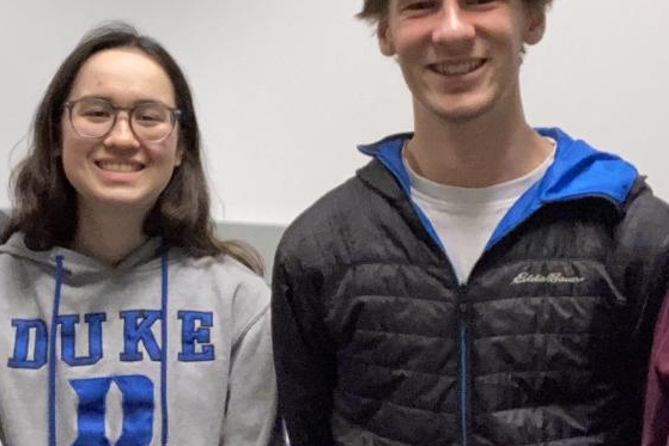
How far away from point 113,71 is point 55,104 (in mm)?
118

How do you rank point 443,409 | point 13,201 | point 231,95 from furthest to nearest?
point 231,95, point 13,201, point 443,409

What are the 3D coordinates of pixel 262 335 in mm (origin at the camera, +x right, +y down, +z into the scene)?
(-104, 160, 1403)

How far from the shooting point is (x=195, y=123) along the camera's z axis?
1500 millimetres

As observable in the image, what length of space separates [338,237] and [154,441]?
1.23ft

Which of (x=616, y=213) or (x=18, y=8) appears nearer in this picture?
(x=616, y=213)

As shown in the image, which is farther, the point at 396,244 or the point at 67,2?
the point at 67,2

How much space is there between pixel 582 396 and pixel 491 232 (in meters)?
0.22

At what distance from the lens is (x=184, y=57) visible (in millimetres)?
2478

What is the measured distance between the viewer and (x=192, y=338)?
1.38 meters

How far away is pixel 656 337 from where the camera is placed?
120cm

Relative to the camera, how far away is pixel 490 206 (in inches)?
50.5

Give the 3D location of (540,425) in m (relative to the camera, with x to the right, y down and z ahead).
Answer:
(0.24, 0.24, 1.22)

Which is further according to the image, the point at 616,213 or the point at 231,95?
the point at 231,95

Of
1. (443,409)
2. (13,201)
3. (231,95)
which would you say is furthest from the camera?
(231,95)

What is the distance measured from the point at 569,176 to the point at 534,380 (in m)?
0.26

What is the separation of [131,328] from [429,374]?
0.42m

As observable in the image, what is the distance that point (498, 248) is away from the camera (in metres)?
1.23

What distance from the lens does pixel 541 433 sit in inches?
48.1

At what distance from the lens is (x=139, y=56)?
1407mm

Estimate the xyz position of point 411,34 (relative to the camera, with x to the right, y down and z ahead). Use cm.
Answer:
(9, -24, 125)

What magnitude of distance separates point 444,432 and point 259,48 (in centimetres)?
142

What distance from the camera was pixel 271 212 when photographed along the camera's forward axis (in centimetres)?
245
